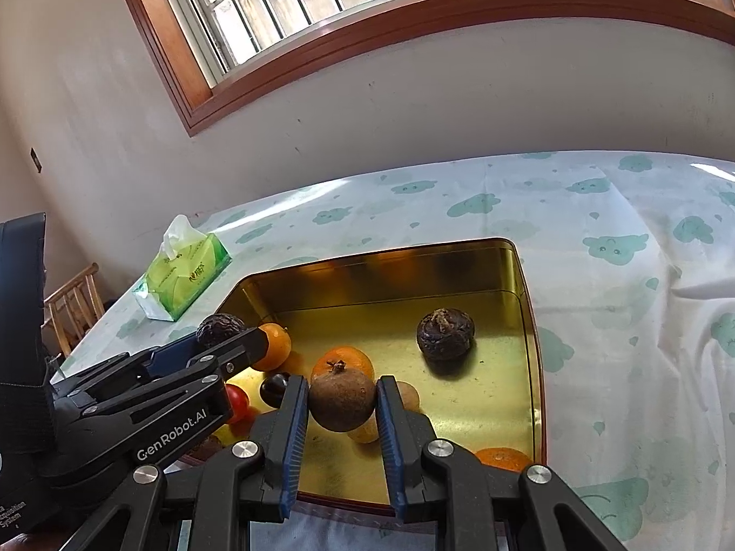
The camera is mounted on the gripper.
[request] Any idea how wide the brown round fruit at (343, 400) is? (in cm) A rough figure will do. Number only.
[reply] 2
[request] Report the depth value at the wooden chair at (73, 307). (in cm) A rough figure will do. Number only.
[reply] 105
[request] How much distance separates the camera from the brown round fruit at (343, 400)? (in cm) A rough figure will do. Number only.
[reply] 11
[request] distance camera the green tissue pack at (183, 274)
(in cm) A rough figure will do. Number only.
[reply] 41
[request] I'm wondering how far the brown round fruit at (343, 400) is from the green tissue pack at (183, 274). (in cm) A rough figure will do. Number only.
[reply] 37
